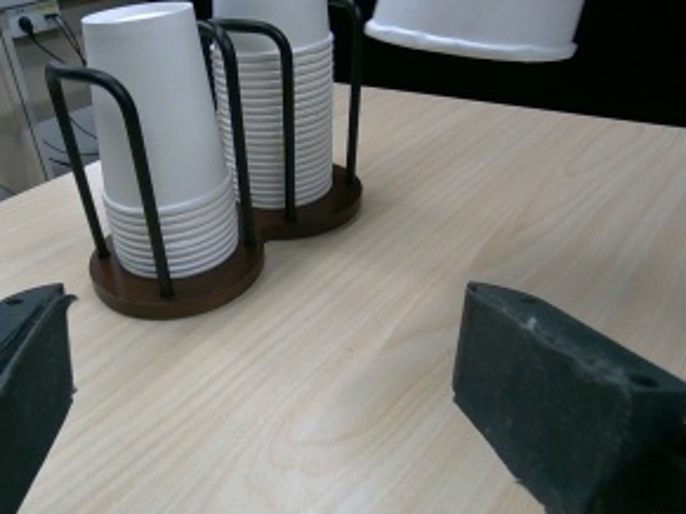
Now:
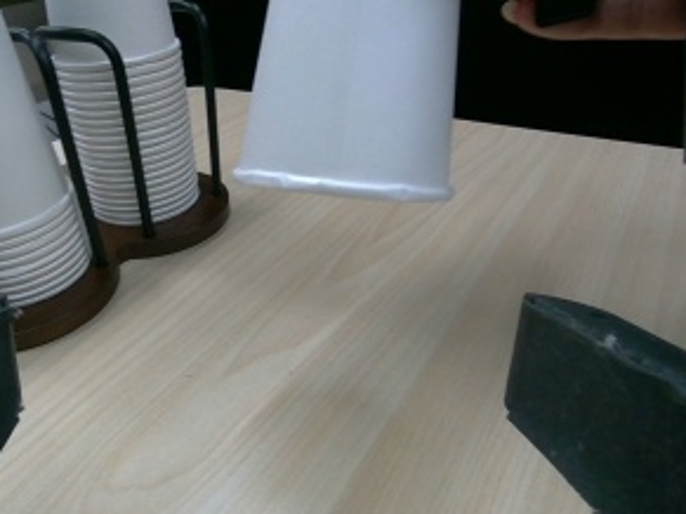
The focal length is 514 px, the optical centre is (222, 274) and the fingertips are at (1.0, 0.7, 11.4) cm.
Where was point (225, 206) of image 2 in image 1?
[358, 195]
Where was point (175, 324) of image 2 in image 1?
[326, 301]
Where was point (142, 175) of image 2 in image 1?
[293, 160]
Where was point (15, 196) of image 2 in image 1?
[189, 175]
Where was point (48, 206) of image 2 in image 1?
[214, 186]
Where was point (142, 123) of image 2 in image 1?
[297, 111]
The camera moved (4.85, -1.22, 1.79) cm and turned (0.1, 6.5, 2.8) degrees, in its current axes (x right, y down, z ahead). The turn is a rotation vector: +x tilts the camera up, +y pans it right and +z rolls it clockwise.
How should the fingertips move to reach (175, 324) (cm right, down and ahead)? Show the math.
Match in image 1: (326, 301)
Lens distortion: small
Corrected for the turn = (326, 301) rotated by (-0.1, -6.5, -2.8) degrees = (268, 298)
Disparity in x = 268 - 175 = 93 px
Pixels from centre = 268 - 222 = 46 px
Depth = (focal length * move right - pixels from centre * move ahead) / disparity = (514 * 4.85 - 46 * 1.79) / 93 = (2492.9 - 82.34) / 93 = 2410.56 / 93 = 25.9 cm
Right of the camera = (x - centre x) * depth / focal length = (175 - 222) * 25.9 / 514 = -2.4 cm
Down from the camera = (y - centre y) * depth / focal length = (324 - 274) * 25.9 / 514 = 2.5 cm
Offset = (right, down, depth) - fingertips = (-2.4, 2.5, 25.9) - (1.0, 0.7, 11.4) = (-3.4, 1.8, 14.5) cm
Between the fingers? no
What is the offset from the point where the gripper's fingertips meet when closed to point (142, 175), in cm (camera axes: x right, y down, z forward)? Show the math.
Match in image 1: (293, 160)
Lens distortion: small
Corrected for the turn = (293, 160) rotated by (-0.1, -6.5, -2.8) degrees = (229, 160)
Disparity in x = 229 - 142 = 87 px
Pixels from centre = 229 - 222 = 7 px
Depth = (focal length * move right - pixels from centre * move ahead) / disparity = (514 * 4.85 - 7 * 1.79) / 87 = (2492.9 - 12.53) / 87 = 2480.37 / 87 = 28.5 cm
Right of the camera = (x - centre x) * depth / focal length = (142 - 222) * 28.5 / 514 = -4.4 cm
Down from the camera = (y - centre y) * depth / focal length = (175 - 274) * 28.5 / 514 = -5.5 cm
Offset = (right, down, depth) - fingertips = (-4.4, -5.5, 28.5) - (1.0, 0.7, 11.4) = (-5.4, -6.2, 17.1) cm
Between the fingers? no
